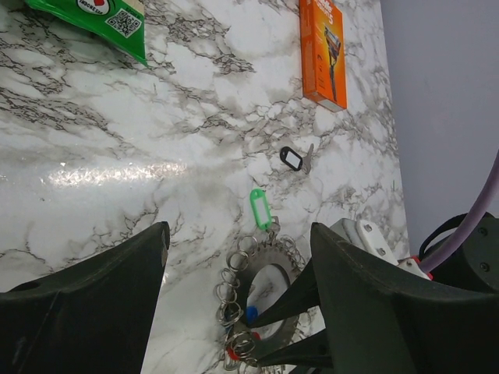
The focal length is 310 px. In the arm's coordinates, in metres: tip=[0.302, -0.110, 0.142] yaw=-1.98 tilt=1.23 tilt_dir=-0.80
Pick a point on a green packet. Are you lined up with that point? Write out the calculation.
Green packet: at (117, 19)
Spot straight below the gripper: (120, 235)
Error right in the image ≈ -0.034 m
Error up in the image ≈ 0.146 m
Image right, in the arm's axes = (cos(yaw), sin(yaw)) = (cos(-1.98), sin(-1.98)) = (-0.398, -0.917)
Image up, in the arm's axes = (-sin(yaw), cos(yaw)) = (0.917, -0.398)
Move = error right * image right + error up * image up = -0.034 * (-0.398, -0.917) + 0.146 * (0.917, -0.398) = (0.147, -0.027) m
Goal = tip + move = (0.302, -0.110) + (0.147, -0.027) = (0.449, -0.137) m
Distance to move = sqrt(0.147^2 + (-0.027)^2) = 0.149 m
Lined up (within 0.02 m)? 0.149 >= 0.02, so no
